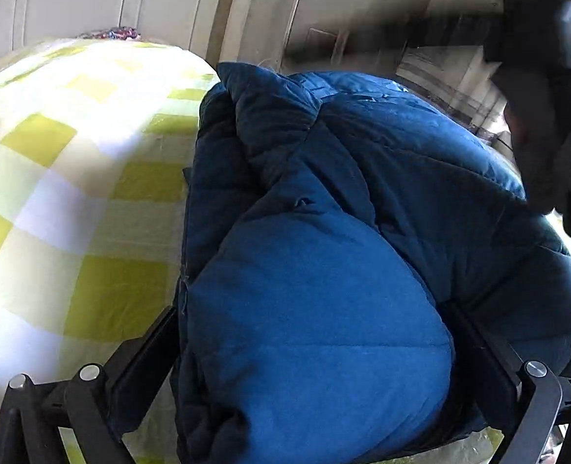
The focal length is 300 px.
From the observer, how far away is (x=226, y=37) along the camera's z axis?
973 millimetres

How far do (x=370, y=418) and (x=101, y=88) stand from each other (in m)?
0.37

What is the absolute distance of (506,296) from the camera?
3.75 inches

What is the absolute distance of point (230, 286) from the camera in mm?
73

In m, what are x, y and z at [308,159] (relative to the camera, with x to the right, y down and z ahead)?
(0.008, -0.026, 0.109)

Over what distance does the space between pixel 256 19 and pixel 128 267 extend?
1176 millimetres

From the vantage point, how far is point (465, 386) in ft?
0.26

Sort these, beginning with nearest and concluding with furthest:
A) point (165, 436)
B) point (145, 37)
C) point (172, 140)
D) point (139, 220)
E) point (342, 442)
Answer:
point (342, 442) → point (165, 436) → point (139, 220) → point (172, 140) → point (145, 37)

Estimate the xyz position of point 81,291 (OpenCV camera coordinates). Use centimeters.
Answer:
(-10.4, 3.0, 12.5)

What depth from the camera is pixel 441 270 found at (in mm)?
102

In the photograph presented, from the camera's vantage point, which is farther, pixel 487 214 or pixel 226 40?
pixel 226 40

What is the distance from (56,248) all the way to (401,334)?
0.581ft

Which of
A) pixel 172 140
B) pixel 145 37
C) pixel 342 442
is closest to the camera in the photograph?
pixel 342 442

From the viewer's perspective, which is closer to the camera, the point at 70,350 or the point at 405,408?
the point at 405,408

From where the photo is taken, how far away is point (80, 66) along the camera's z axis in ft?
0.88

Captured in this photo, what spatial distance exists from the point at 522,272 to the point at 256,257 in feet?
0.35

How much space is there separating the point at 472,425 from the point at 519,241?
0.250 feet

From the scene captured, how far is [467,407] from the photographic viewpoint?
0.08 meters

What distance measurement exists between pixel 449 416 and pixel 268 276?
0.07 meters

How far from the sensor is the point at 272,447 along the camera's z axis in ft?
0.17

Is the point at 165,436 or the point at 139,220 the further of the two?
the point at 139,220

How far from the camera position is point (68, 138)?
20.3cm

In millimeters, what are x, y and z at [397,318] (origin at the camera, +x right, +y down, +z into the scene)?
(30, 24, 76)
